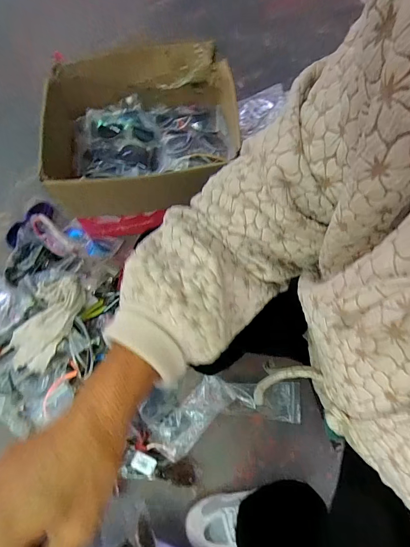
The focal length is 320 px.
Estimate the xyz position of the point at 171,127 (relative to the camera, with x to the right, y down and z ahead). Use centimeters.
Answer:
(-7.9, -34.7, 75.5)

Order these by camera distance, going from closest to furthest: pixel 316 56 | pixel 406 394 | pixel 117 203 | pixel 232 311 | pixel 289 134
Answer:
1. pixel 406 394
2. pixel 289 134
3. pixel 232 311
4. pixel 117 203
5. pixel 316 56

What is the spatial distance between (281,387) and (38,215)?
2.325 feet

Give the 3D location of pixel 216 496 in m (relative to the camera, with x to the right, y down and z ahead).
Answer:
(0.022, 0.429, 0.608)

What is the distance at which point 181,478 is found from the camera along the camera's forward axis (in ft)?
2.06

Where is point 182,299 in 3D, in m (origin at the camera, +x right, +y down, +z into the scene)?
(-0.015, 0.018, 0.215)

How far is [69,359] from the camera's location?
66.6 cm

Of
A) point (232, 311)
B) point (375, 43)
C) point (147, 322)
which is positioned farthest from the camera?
point (232, 311)

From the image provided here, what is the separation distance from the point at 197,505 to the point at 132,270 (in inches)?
22.76

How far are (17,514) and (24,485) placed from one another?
0.041 feet

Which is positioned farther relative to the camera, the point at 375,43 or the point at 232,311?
the point at 232,311

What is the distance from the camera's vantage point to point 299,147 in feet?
0.63

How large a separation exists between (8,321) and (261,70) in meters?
1.07

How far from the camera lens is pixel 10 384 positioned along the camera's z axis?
67.9 centimetres

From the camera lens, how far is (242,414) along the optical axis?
66.7 cm

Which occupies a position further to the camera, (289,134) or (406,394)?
(289,134)

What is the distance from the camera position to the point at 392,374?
17.2cm

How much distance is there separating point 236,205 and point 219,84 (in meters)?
0.65

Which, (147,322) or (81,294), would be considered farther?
(81,294)

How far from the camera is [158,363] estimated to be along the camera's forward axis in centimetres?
21.9

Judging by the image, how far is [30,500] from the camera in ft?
0.55

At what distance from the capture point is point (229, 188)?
242 mm

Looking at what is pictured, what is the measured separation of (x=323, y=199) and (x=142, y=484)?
650 mm
